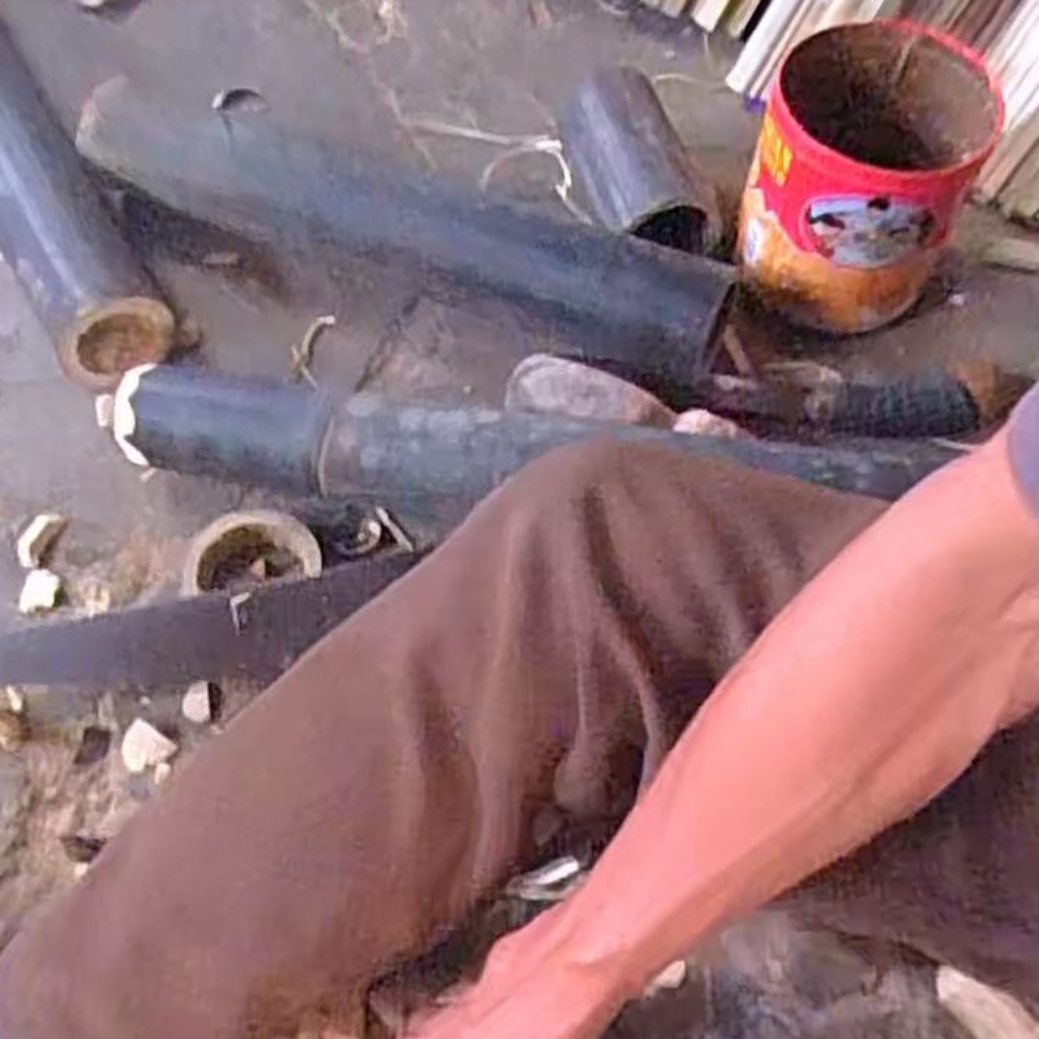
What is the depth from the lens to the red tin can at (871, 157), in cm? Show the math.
Edge pixels: (930, 27), (788, 318)
Real span across the line of sight ≈ 22.9 cm
Apparent span = √((930 − 788)² + (318 − 27)²) = 324 px
Focal length ≈ 1050 px
Distance from the camera = focal length × real span / apparent span = 1050 × 22.9 / 324 = 74.2 cm
